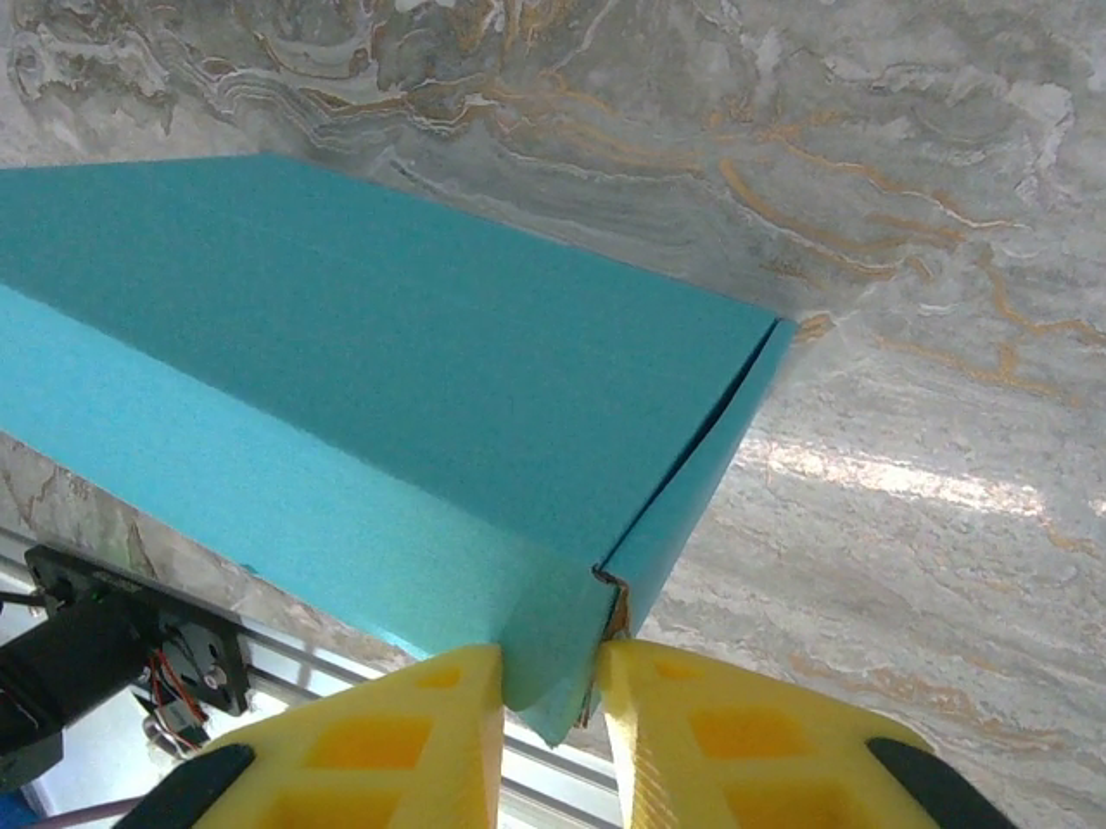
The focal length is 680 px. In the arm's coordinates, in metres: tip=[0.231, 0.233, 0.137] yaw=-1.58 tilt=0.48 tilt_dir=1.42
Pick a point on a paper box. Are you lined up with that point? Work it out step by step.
Paper box: pixel (427, 413)
Going straight down, the gripper lands at: (562, 670)
Offset right in the picture ≈ -0.027 m
Offset up in the picture ≈ 0.030 m
Picture right, in the arm's axes = (cos(yaw), sin(yaw)) = (cos(-1.58), sin(-1.58)) = (-0.009, -1.000)
Picture up, in the arm's axes = (-sin(yaw), cos(yaw)) = (1.000, -0.009)
Move = offset right · picture right + offset up · picture up = -0.027 · (-0.009, -1.000) + 0.030 · (1.000, -0.009) = (0.030, 0.027) m
Goal = tip + move = (0.231, 0.233) + (0.030, 0.027) = (0.261, 0.260) m
Length of the move = √(0.030² + 0.027²) = 0.040 m
Lined up (within 0.02 m)? 0.040 ≥ 0.02, so no
